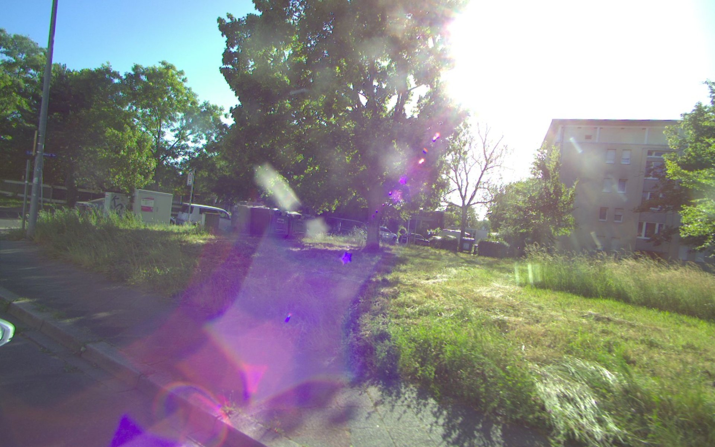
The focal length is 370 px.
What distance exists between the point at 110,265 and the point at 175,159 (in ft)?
74.0

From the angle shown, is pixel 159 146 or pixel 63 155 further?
pixel 159 146

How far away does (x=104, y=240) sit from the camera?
29.8ft

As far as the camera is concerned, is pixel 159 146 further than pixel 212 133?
No

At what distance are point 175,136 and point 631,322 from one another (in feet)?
106

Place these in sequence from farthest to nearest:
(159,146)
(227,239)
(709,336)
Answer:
(159,146) → (227,239) → (709,336)

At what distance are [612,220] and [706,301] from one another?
3016 centimetres

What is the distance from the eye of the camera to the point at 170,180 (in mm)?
31170

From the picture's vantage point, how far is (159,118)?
1027 inches

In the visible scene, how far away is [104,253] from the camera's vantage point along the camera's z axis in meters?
7.27

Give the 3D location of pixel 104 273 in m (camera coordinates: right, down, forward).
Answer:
(-4.62, 0.70, 6.68)

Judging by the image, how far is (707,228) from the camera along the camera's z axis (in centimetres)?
1136

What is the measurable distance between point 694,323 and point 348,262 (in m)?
8.32

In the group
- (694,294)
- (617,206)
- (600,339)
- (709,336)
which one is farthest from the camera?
(617,206)

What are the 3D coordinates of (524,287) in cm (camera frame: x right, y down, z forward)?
(467, 146, 1039)

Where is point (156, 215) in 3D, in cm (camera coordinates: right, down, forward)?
(-860, -74, 1558)

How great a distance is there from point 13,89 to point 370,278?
27229 millimetres

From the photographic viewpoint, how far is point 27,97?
22879 millimetres

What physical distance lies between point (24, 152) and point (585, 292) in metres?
30.3

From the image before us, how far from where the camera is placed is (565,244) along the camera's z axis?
35.8 meters

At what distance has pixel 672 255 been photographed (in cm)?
3282

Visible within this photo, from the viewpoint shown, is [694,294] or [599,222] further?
[599,222]

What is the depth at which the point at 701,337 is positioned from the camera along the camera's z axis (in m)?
5.96
